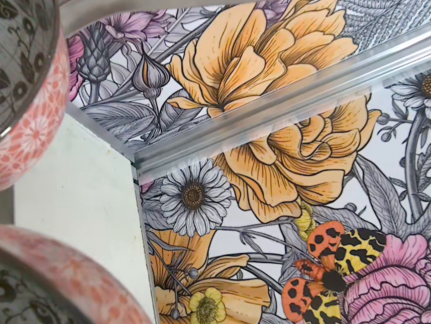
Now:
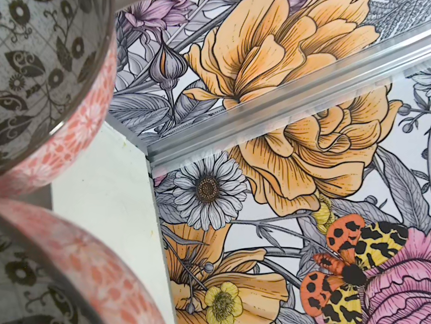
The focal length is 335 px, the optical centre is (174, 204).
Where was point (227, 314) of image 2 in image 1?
[211, 320]
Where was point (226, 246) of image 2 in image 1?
[211, 252]
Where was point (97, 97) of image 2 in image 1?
[42, 111]
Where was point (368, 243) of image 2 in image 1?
[347, 249]
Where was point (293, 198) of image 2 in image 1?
[276, 205]
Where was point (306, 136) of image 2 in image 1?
[288, 144]
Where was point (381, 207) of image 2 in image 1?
[361, 214]
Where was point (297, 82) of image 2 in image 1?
[279, 91]
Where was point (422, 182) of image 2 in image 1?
[399, 189]
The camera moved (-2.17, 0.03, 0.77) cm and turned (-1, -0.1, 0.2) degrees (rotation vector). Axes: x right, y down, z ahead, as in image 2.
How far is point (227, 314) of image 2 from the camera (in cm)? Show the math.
Match in image 1: (211, 320)
Lens distortion: small, but non-square pixels can throw off triangulation
Depth by eye ≈ 48.2 cm
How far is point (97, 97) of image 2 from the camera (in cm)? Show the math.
Match in image 1: (42, 111)
Lens distortion: small, but non-square pixels can throw off triangulation
Depth by eye ≈ 11.3 cm
